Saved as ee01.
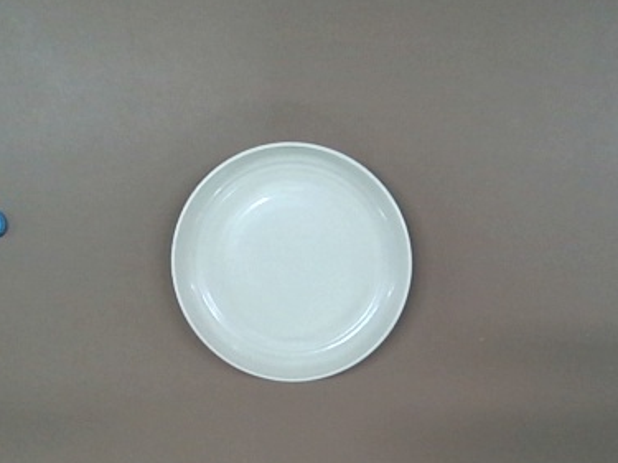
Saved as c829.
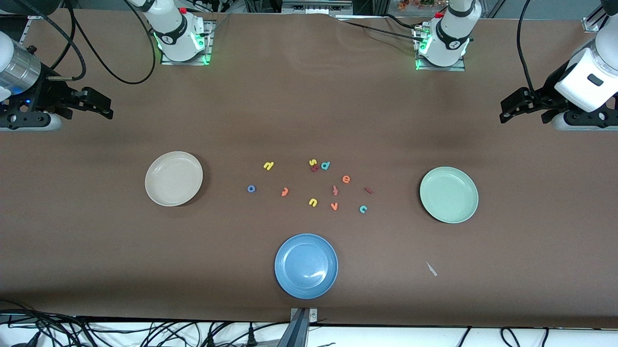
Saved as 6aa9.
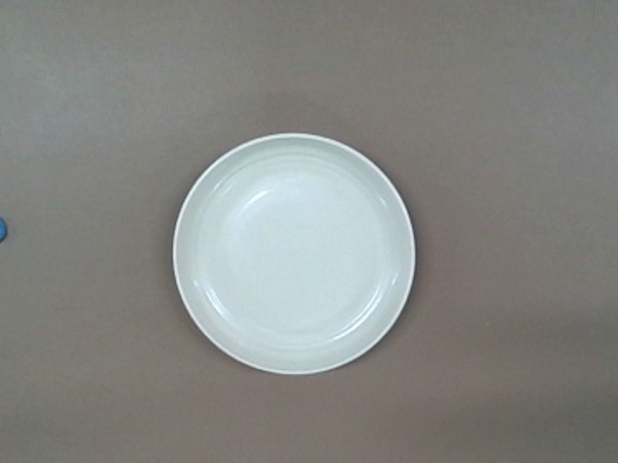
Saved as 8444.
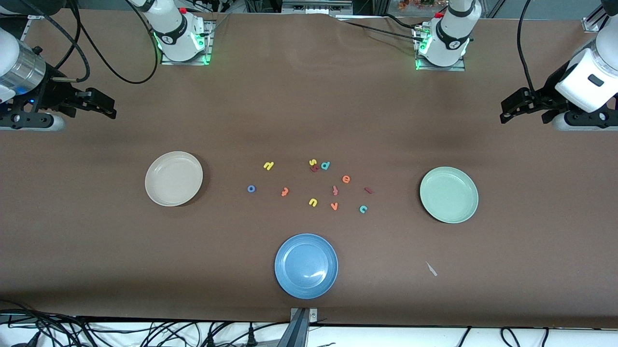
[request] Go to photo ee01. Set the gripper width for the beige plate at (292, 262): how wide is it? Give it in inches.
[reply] 7.9 inches
